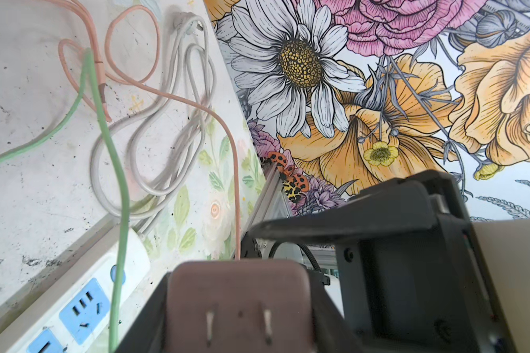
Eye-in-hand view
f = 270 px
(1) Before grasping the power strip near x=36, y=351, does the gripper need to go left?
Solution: yes
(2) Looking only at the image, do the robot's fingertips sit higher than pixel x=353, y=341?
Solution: Yes.
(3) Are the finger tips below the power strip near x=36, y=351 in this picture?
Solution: No.
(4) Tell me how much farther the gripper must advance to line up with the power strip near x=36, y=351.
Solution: 0.043 m ahead.
